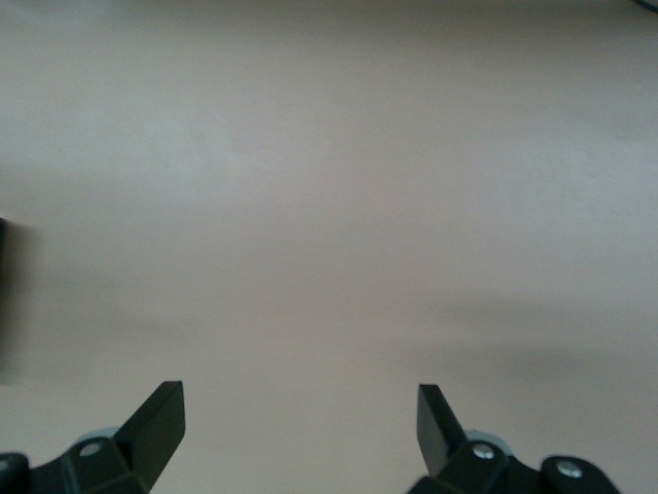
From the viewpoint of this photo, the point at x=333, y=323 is 0.567m away.
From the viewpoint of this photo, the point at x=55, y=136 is 0.572m away.
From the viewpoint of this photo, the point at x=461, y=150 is 0.538m away.
